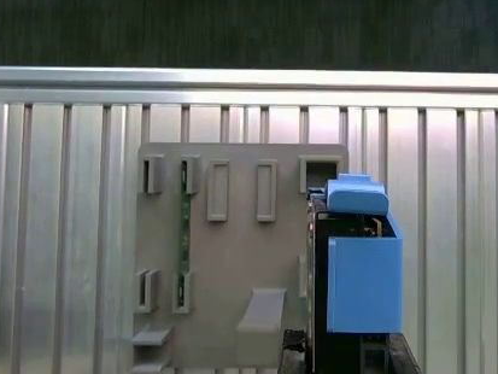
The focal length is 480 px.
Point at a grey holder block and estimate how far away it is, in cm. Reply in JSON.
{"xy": [258, 348], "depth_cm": 32.3}
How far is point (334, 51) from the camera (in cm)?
131.3
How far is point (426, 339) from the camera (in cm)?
46.8
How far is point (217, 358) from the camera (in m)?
0.455
